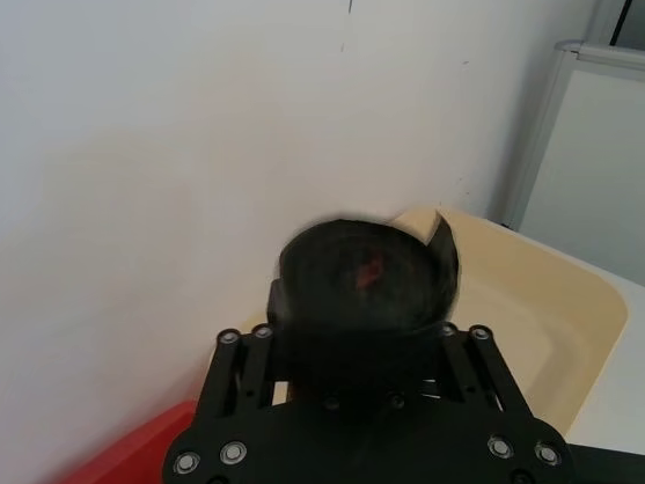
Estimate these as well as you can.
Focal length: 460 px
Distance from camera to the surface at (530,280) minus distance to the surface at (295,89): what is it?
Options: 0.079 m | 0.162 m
0.162 m
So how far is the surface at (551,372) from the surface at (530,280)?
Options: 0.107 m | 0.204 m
0.107 m
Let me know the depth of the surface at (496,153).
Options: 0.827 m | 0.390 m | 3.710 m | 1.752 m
0.827 m
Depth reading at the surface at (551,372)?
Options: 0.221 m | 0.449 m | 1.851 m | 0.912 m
0.449 m
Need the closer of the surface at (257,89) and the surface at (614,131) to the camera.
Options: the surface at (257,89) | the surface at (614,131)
the surface at (257,89)
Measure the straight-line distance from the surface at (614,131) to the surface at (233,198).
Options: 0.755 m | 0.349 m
0.755 m
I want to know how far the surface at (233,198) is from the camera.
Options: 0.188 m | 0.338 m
0.338 m
